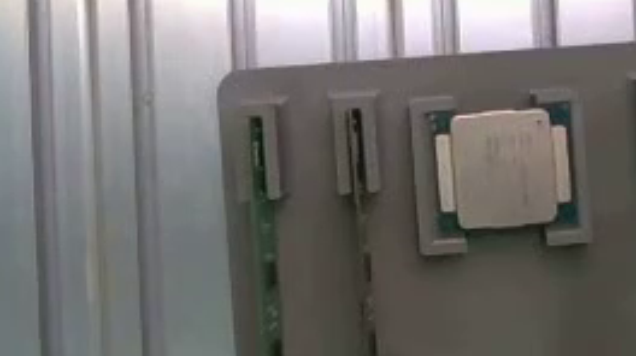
Q1. 2 inches of clearance, enough for the square silver processor near 499,150? (yes/no)
A1. Yes.

Q2. Tell me the distance from the camera to the square silver processor near 499,150. No need to be exact. Don't use digits.
A2. Fourteen inches.

